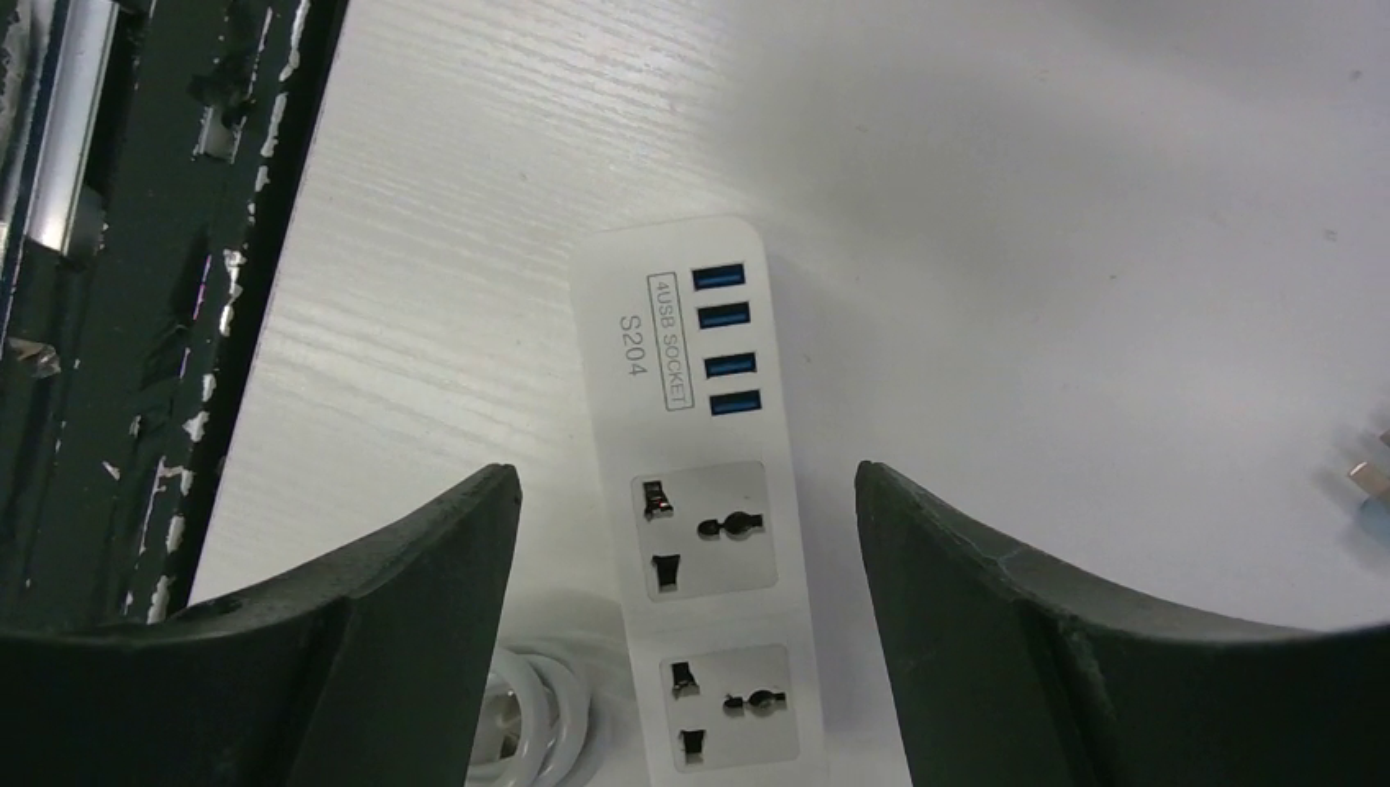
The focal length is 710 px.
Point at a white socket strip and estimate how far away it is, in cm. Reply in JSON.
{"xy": [697, 410], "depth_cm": 17.6}
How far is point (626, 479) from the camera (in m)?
0.178
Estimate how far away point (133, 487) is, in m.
0.207
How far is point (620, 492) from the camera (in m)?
0.178
